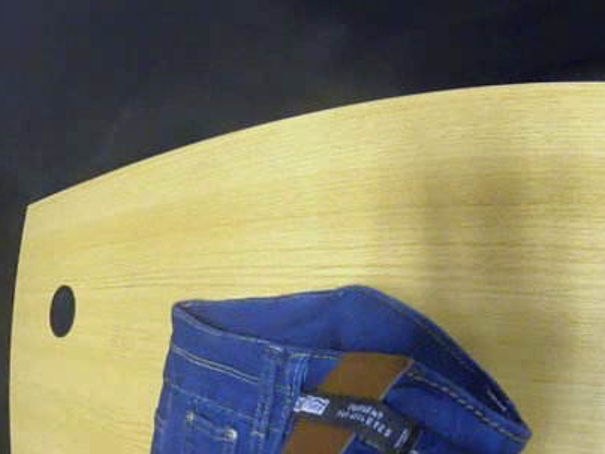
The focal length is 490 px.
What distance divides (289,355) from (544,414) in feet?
0.450

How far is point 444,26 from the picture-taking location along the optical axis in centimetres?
64.7

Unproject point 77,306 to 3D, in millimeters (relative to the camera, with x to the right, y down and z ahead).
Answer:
(-206, 72, 400)

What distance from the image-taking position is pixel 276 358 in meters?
0.254

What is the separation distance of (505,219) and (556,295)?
0.046 m

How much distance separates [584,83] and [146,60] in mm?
526

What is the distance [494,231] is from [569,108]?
0.085m

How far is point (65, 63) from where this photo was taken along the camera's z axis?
541mm

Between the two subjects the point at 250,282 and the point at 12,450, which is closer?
the point at 250,282

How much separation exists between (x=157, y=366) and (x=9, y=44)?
0.518 metres

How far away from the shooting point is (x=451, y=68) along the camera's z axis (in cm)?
71.3

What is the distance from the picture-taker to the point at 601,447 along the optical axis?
0.506 feet

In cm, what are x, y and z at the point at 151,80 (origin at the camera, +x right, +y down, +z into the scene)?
(-19.0, -23.2, 59.3)

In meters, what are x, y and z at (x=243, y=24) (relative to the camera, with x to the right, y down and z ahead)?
(-0.072, -0.315, 0.590)

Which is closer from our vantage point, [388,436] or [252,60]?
[388,436]

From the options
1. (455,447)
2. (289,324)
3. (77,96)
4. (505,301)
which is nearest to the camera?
(455,447)

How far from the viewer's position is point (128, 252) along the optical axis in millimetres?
370

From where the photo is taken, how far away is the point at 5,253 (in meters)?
0.497

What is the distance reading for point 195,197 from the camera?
0.338 m

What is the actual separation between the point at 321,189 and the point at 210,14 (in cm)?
43.3

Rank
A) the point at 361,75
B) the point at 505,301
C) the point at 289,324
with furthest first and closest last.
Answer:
1. the point at 361,75
2. the point at 289,324
3. the point at 505,301

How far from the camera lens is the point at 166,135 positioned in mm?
629

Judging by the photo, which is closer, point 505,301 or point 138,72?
point 505,301
